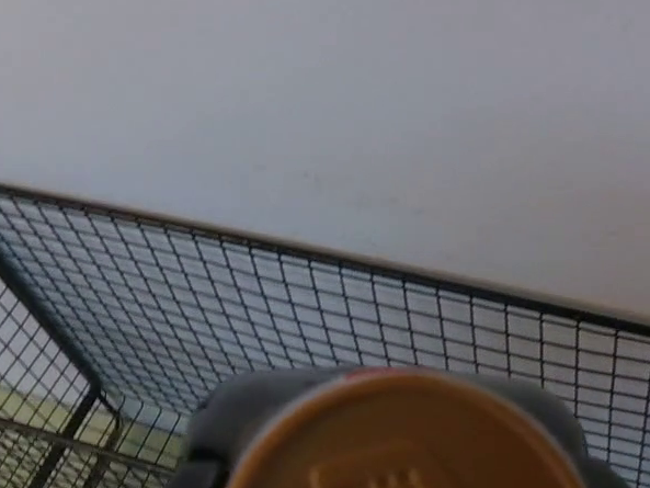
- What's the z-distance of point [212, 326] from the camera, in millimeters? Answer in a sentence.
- From where the picture was taken, point [212, 326] is about 491mm away.
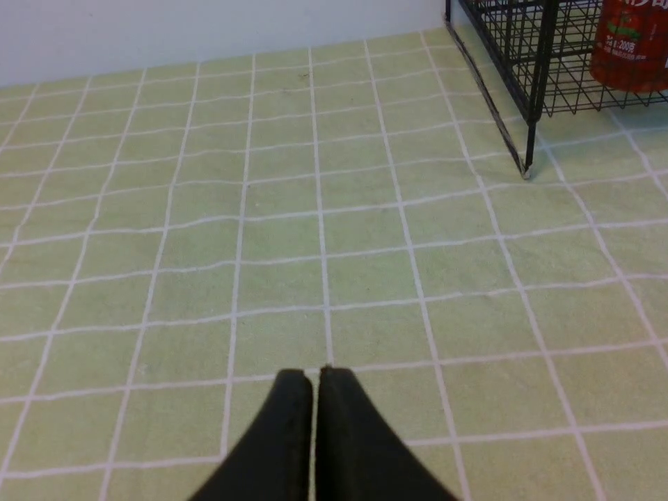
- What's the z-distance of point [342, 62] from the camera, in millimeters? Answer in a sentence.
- From where the picture was taken, point [342, 62] is about 531mm away.
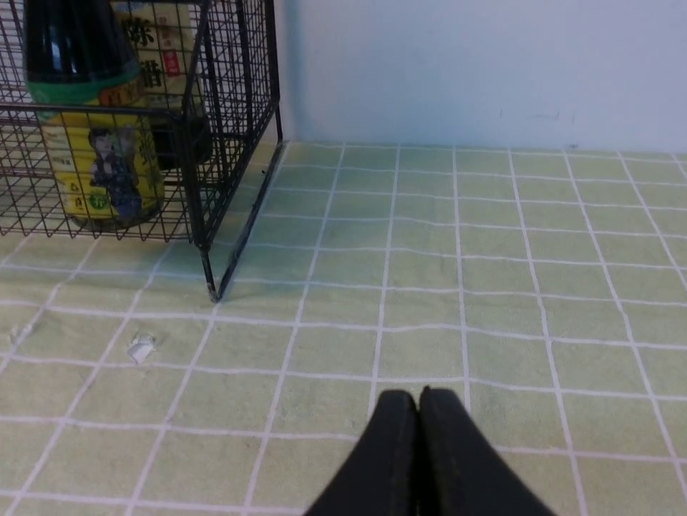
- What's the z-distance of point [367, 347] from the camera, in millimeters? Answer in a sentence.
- From where the picture was taken, point [367, 347] is about 363mm away.
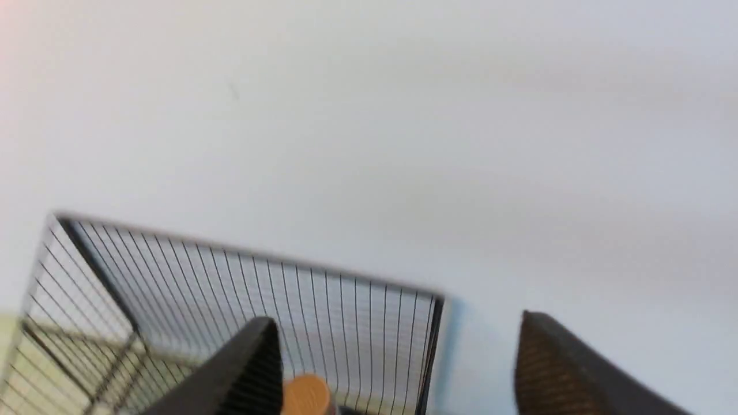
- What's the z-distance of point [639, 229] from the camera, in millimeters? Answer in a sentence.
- From where the picture was taken, point [639, 229] is about 323mm away.
